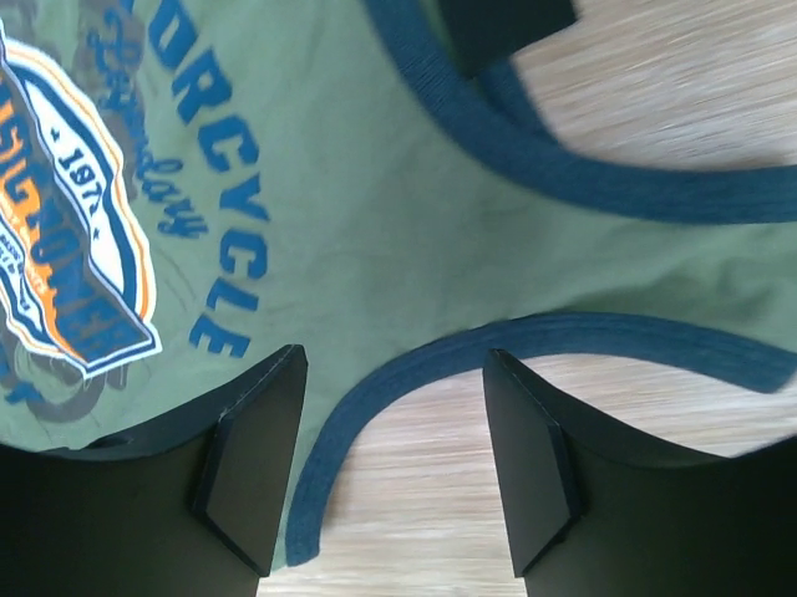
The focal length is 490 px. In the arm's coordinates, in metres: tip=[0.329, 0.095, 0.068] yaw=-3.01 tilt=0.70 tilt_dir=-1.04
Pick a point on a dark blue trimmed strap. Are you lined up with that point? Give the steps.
Dark blue trimmed strap: pixel (735, 360)
Spot straight below the gripper: (435, 310)
Offset right in the picture ≈ 0.110 m
Offset up in the picture ≈ -0.007 m
Picture right, in the arm's axes = (cos(yaw), sin(yaw)) = (cos(-3.01), sin(-3.01)) = (-0.991, -0.131)
Picture up, in the arm's axes = (-sin(yaw), cos(yaw)) = (0.131, -0.991)
Move = offset right · picture right + offset up · picture up = 0.110 · (-0.991, -0.131) + (-0.007) · (0.131, -0.991) = (-0.110, -0.007) m
Goal = tip + move = (0.329, 0.095) + (-0.110, -0.007) = (0.219, 0.088) m
Length of the move = √((-0.110)² + (-0.007)²) = 0.110 m
Lined up (within 0.02 m)? 0.110 ≥ 0.02, so no
